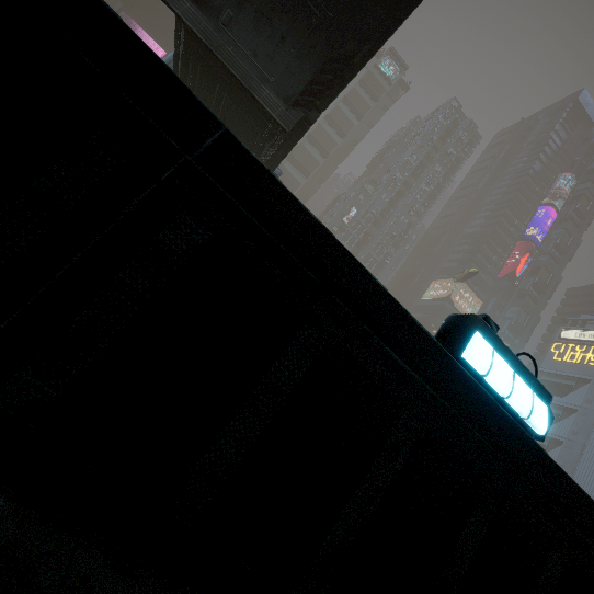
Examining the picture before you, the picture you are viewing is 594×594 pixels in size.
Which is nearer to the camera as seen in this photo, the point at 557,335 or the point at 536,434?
the point at 536,434

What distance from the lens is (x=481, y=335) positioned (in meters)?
2.75

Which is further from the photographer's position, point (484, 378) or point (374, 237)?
point (374, 237)

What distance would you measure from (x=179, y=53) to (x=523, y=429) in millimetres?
14879

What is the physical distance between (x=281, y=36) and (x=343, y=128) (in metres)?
65.3

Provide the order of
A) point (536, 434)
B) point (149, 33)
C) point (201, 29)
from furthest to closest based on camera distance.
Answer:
1. point (149, 33)
2. point (201, 29)
3. point (536, 434)

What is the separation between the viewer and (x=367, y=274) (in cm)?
239

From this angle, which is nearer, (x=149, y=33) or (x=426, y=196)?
(x=149, y=33)

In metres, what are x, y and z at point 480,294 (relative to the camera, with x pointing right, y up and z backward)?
(41.61, 0.72, -78.77)

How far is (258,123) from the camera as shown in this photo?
12667mm

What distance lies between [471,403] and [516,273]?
90.8m

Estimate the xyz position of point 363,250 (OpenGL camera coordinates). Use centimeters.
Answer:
(1313, 925, -6854)

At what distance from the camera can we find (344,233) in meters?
65.3

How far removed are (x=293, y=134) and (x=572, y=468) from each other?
65625mm

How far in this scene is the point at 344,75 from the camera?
10326mm

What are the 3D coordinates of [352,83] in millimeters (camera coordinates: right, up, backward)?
(11886, 45548, -73073)

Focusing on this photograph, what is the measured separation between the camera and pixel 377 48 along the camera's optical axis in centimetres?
965

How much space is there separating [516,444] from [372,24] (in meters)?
10.7

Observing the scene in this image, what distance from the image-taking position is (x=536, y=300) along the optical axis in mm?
76174

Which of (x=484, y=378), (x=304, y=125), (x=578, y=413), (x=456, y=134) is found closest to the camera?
(x=484, y=378)

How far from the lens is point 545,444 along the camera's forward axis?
58474mm

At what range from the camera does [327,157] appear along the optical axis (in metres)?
67.4

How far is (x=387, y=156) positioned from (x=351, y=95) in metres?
15.5
